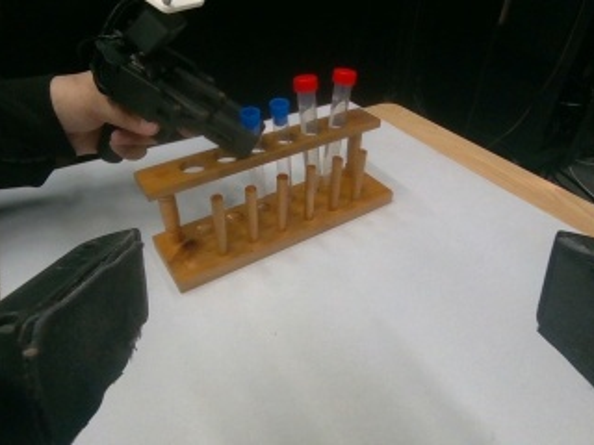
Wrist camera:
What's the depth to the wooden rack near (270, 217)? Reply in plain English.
Somewhere near 15.4 inches.
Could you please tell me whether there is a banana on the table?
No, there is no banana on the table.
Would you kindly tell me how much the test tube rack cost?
I'm afraid the photo can't tell me what the rack cost.
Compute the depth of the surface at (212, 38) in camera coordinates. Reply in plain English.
44.7 inches.
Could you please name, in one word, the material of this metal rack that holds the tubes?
Wood
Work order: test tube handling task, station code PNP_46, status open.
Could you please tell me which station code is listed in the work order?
The station code listed is PNP_46.
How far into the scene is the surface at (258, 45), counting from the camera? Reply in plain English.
I'd say 48.7 inches.
